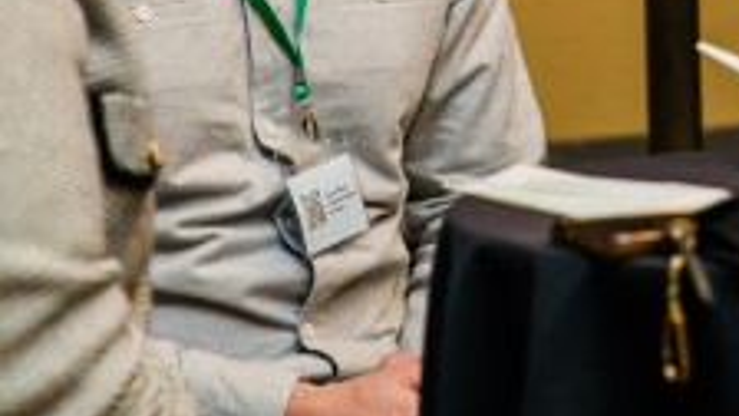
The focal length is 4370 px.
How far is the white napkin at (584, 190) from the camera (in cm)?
281.6
